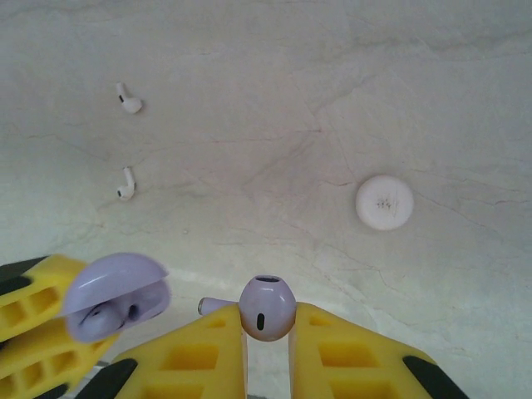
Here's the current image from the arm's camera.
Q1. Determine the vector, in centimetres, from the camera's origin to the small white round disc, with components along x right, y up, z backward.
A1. (10.4, -0.2, -28.0)

